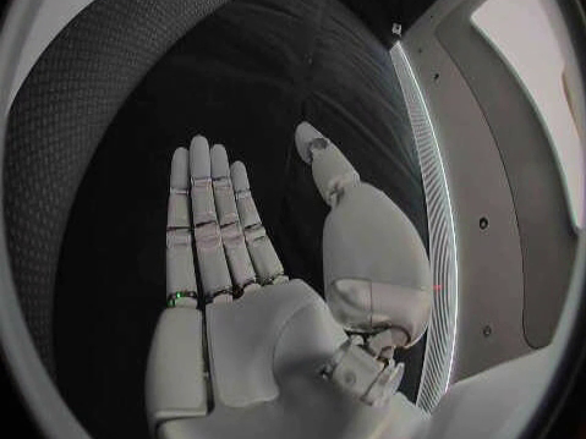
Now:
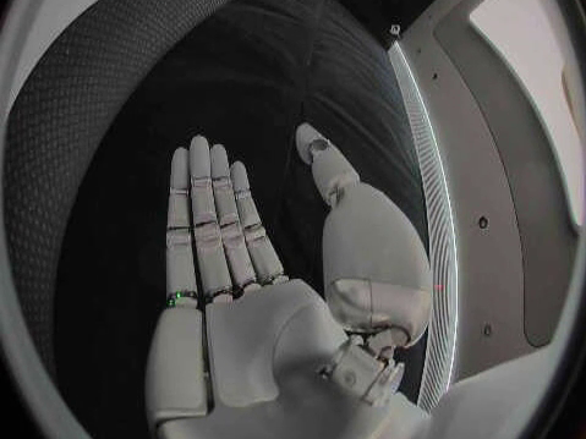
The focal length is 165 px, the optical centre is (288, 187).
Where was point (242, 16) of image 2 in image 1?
[244, 14]
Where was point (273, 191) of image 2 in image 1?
[274, 190]
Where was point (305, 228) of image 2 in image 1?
[305, 227]
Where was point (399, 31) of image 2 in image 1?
[400, 30]
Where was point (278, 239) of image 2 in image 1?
[278, 238]
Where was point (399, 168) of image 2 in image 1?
[400, 167]
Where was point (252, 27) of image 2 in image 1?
[253, 25]
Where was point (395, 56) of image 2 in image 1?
[397, 56]
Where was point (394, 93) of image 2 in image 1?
[395, 93]
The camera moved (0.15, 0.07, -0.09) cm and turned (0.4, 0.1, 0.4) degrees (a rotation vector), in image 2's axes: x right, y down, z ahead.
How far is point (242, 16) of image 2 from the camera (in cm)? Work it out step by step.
Same point in image 1: (244, 14)
Lens distortion: too large to triangulate
Depth ~ 86.2 cm
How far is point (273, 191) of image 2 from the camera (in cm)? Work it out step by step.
Same point in image 1: (274, 190)
Lens distortion: small
Corrected for the turn = (274, 190) rotated by (-0.4, -0.1, -0.4) degrees = (274, 191)
Shift in x = 274 - 273 = 1 px, too small to triangulate
Depth ~ 65.9 cm
